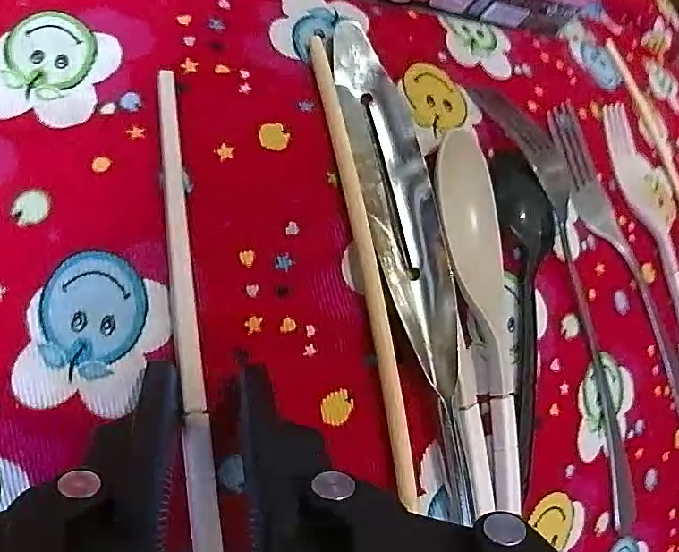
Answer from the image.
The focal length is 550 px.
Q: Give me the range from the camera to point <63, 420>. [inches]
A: 4.3 in, roughly.
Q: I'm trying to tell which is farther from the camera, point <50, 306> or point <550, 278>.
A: Farther: point <550, 278>
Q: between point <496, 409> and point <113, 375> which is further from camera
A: Point <496, 409> is more distant.
